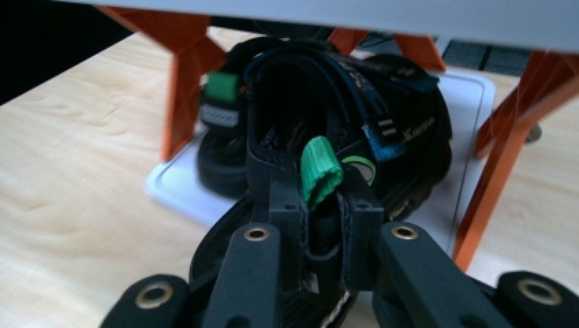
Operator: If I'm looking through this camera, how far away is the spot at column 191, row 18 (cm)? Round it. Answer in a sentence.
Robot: The range from the camera to the spot at column 191, row 18 is 24 cm.
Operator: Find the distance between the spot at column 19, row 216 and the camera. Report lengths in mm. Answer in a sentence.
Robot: The spot at column 19, row 216 has a depth from the camera of 254 mm.
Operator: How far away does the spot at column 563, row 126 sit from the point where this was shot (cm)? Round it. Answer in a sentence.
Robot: Relative to the camera, the spot at column 563, row 126 sits at a depth of 26 cm.
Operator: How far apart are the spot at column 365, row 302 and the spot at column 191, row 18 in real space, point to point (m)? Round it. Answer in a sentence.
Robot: Between the spot at column 365, row 302 and the spot at column 191, row 18, the distance is 0.24 m.
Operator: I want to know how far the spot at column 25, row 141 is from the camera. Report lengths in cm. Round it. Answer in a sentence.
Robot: The spot at column 25, row 141 is at a depth of 33 cm.
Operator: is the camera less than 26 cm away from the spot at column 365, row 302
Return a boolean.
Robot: true
